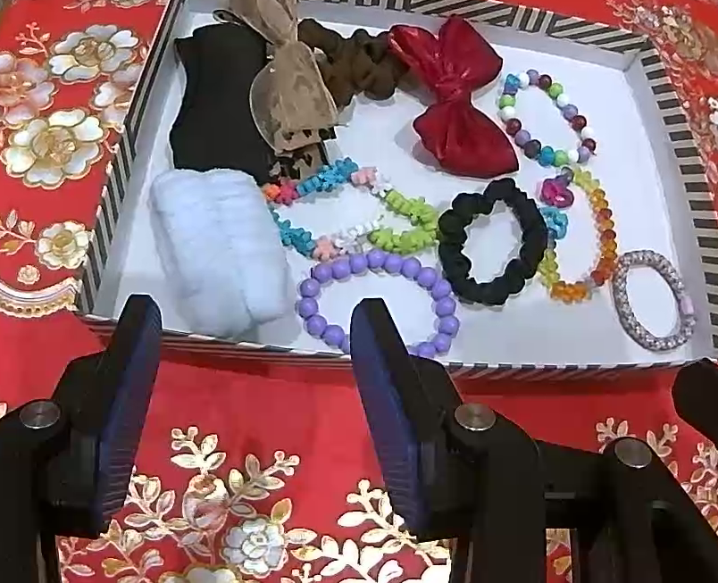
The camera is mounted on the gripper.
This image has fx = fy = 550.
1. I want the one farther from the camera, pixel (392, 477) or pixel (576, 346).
The farther one is pixel (576, 346).
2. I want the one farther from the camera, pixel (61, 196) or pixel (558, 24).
The farther one is pixel (558, 24).
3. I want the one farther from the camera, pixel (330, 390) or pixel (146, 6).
The farther one is pixel (146, 6).
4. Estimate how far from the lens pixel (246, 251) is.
Somewhere near 8.8 inches.
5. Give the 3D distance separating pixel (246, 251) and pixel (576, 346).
It's about 6.9 inches.
